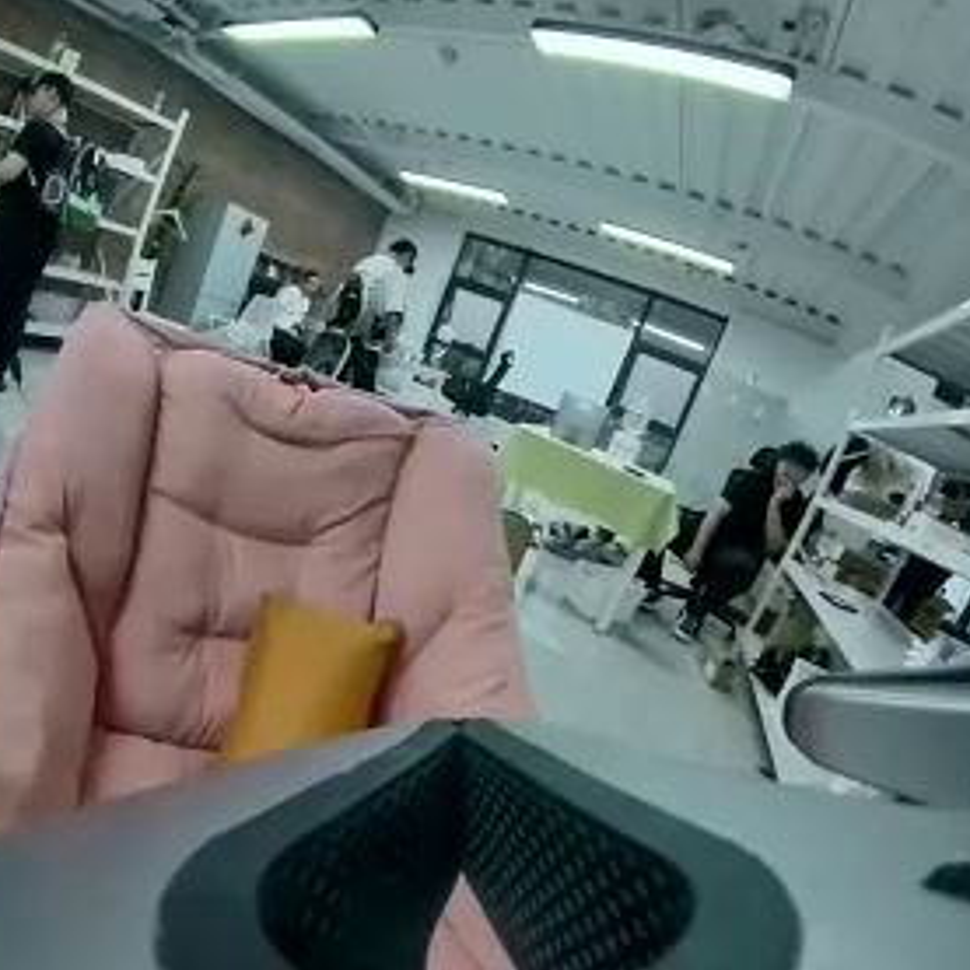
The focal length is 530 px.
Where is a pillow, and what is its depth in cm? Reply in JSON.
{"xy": [316, 670], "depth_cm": 57.1}
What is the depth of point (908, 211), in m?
2.46
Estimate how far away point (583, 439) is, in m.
2.56
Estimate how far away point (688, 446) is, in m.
4.93
